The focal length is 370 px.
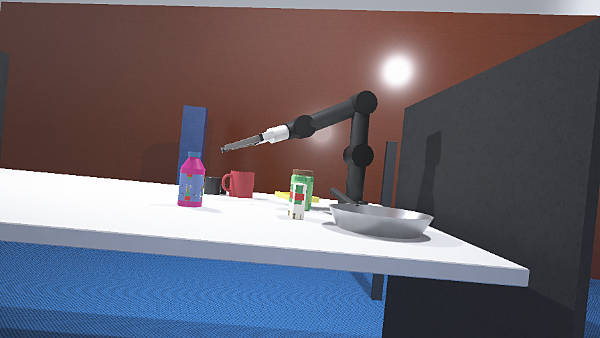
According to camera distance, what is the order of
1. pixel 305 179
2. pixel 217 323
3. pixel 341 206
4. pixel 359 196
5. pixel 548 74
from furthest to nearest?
pixel 217 323, pixel 359 196, pixel 305 179, pixel 341 206, pixel 548 74

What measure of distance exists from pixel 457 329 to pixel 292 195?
555mm

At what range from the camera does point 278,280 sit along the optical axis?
2563 millimetres

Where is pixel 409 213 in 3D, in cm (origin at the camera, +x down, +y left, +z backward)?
(11.2, -27.6, -94.1)

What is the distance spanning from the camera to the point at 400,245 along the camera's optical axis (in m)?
0.703

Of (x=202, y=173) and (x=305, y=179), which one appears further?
(x=305, y=179)

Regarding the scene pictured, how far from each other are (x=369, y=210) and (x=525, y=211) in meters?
0.356

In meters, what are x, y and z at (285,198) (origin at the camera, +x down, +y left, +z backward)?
(0.110, 0.054, -1.406)

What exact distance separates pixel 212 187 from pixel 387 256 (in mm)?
834

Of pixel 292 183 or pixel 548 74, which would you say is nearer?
pixel 548 74

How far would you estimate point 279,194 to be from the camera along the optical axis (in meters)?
1.461

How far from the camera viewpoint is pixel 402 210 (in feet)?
3.146

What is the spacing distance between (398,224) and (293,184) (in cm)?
29.0

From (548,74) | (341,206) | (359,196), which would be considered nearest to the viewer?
(548,74)

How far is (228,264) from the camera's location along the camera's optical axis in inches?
111.51

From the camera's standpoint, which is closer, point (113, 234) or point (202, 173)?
point (113, 234)

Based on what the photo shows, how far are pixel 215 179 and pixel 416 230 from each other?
0.755 metres

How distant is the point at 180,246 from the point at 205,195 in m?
0.688

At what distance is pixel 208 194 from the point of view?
130.2 cm

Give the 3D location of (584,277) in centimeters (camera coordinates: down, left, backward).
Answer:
(17.5, -45.9, -60.3)

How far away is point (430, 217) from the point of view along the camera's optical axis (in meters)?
0.858

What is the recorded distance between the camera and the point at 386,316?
1575 millimetres

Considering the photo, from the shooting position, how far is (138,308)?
189.5cm
